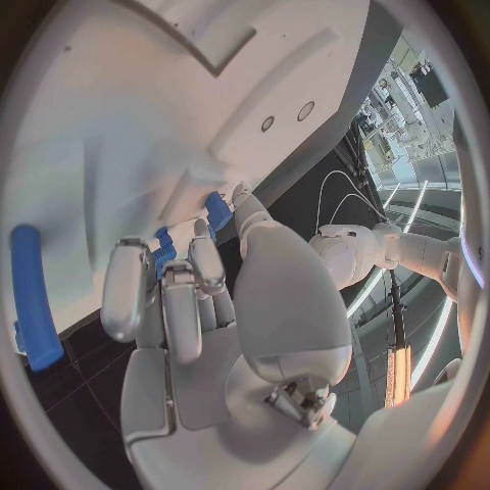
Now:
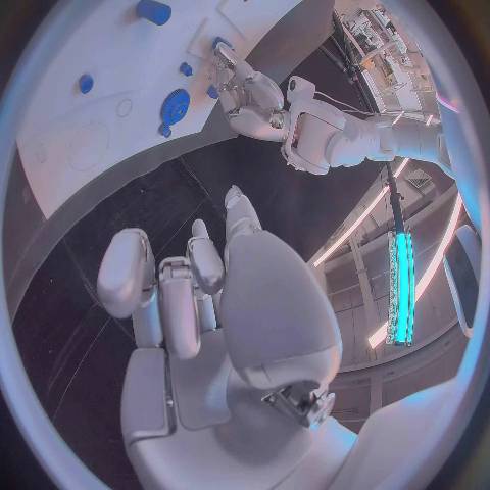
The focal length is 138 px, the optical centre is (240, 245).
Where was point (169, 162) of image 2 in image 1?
hidden
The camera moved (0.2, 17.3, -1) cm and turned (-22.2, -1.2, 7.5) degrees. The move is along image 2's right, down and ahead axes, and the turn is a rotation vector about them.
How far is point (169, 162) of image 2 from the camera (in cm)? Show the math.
Same point in image 1: hidden, so can't triangulate
Depth by eye: about 78.2 cm
